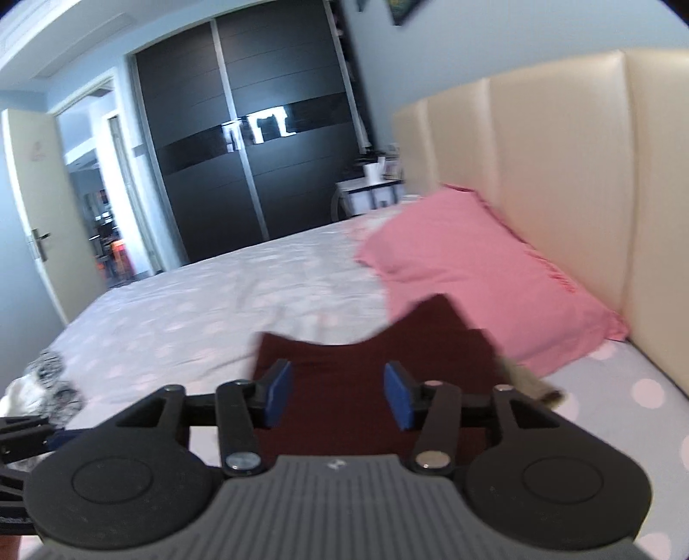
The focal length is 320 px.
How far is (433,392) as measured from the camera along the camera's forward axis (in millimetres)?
92

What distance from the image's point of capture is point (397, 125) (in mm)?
1519

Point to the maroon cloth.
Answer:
(370,366)

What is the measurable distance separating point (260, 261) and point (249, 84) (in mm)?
1693

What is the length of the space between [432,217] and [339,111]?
186.6 centimetres

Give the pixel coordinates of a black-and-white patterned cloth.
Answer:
[47, 379]

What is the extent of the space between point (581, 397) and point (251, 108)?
2640 millimetres

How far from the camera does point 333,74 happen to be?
2142mm

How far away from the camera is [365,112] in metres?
2.310

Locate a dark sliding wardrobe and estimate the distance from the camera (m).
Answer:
(249,142), 2.300 m

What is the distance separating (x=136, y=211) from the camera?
3.437 metres

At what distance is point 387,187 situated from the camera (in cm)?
178.8

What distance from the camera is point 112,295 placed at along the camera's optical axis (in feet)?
5.048

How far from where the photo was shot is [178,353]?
82.3 centimetres

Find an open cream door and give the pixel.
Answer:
(38, 202)

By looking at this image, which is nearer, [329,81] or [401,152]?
[401,152]

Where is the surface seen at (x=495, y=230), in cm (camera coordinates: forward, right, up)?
(72.8, 38.9, 14.7)

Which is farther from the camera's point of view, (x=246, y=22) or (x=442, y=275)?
(x=246, y=22)

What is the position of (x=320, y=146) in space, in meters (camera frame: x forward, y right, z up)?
(2.370, -0.157, 1.135)

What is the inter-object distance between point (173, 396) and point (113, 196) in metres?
4.391

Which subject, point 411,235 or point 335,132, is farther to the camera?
point 335,132
